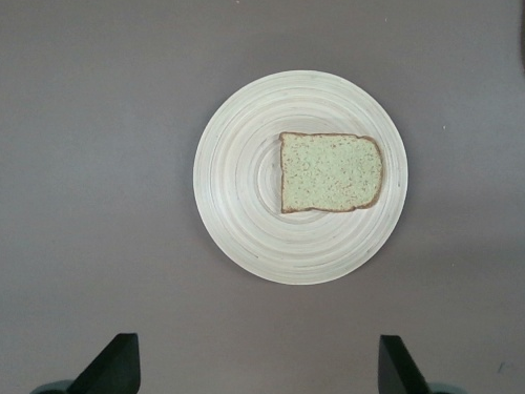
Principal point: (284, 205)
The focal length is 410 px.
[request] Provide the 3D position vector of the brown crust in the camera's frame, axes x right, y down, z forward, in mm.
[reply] (128, -10, 571)
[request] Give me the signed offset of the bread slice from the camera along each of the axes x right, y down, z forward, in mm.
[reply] (66, -47, 578)
